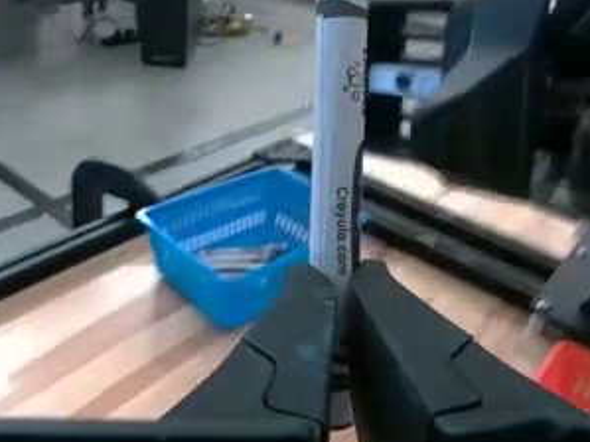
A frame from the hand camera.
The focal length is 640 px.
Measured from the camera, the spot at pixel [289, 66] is 3735 mm away.
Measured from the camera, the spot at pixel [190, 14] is 3400 mm away.
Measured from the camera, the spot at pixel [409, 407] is 68 mm away.
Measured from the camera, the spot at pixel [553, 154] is 182 mm away.
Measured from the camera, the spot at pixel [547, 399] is 63 mm away.
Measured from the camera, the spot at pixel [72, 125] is 2761 mm away.
